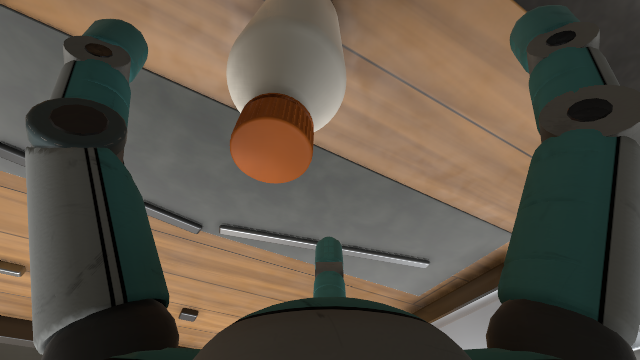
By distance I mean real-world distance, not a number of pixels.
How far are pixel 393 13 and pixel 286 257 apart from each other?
378mm

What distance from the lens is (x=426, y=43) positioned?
0.251m

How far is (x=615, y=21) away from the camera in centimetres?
100.3

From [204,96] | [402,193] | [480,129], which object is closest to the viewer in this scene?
[204,96]

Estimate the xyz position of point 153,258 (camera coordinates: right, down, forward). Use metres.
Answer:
(-0.040, 0.019, 0.069)

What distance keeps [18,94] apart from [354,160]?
0.350 metres

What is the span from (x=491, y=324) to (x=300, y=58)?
11.8 centimetres

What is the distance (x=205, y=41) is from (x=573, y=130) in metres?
0.267

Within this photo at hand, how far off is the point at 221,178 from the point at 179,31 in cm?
16.7

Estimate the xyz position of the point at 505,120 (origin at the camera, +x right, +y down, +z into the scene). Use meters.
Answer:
(0.196, -0.063, 0.301)

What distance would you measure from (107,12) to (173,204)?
231mm

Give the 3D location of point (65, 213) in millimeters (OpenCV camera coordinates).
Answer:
(-56, 7, 63)

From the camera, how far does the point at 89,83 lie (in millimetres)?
91

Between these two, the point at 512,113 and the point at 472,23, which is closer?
the point at 472,23

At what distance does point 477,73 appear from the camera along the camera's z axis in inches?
10.57

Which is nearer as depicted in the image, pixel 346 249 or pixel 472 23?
pixel 472 23

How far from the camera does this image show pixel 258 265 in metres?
0.494

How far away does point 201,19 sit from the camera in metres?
0.240

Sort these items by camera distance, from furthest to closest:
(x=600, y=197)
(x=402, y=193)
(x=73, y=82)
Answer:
1. (x=402, y=193)
2. (x=73, y=82)
3. (x=600, y=197)

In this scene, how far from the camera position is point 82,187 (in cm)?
6.7

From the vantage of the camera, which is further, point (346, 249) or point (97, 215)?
point (346, 249)

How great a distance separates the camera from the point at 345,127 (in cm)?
30.9

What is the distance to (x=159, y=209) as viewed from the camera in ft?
1.276
